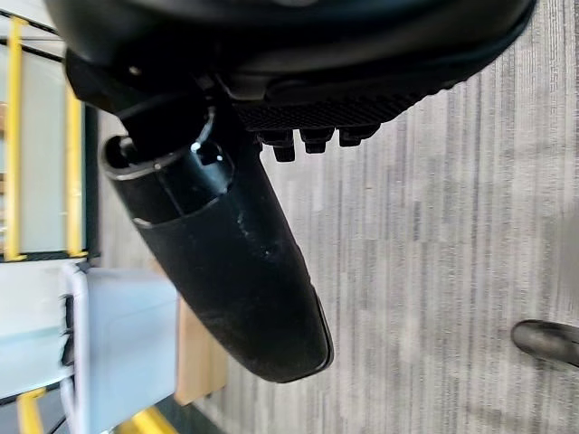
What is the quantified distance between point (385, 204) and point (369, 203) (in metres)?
0.047

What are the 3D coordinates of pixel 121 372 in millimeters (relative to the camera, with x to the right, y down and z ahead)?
(-536, 471, 883)

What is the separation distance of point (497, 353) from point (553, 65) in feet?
1.838

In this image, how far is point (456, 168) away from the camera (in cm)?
60.9

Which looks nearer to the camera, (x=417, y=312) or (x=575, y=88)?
(x=575, y=88)

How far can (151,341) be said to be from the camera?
0.961m

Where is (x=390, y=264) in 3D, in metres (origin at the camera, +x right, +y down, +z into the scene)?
(0.264, 0.100, 0.708)

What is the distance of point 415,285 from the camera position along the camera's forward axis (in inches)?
26.01

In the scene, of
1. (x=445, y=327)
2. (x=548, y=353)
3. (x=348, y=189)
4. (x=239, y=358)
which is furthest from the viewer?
(x=348, y=189)

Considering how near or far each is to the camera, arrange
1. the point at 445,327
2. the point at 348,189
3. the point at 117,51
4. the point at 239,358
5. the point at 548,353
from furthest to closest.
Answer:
the point at 348,189 > the point at 445,327 > the point at 548,353 > the point at 239,358 > the point at 117,51

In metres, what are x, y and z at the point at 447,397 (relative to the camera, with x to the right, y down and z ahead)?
(0.351, 0.379, 0.604)

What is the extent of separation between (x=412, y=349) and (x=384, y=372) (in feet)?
0.362

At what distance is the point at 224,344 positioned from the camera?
0.289 ft

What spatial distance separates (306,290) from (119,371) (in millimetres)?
1054

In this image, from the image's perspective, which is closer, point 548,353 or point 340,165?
point 548,353

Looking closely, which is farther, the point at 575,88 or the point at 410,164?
the point at 410,164

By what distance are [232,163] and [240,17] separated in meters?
0.031

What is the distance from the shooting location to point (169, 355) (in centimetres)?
100.9

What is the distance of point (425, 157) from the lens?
656 millimetres

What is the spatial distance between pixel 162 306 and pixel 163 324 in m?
0.066

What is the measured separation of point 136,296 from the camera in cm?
92.5

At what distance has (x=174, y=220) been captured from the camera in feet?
0.219

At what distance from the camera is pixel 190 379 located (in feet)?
3.407
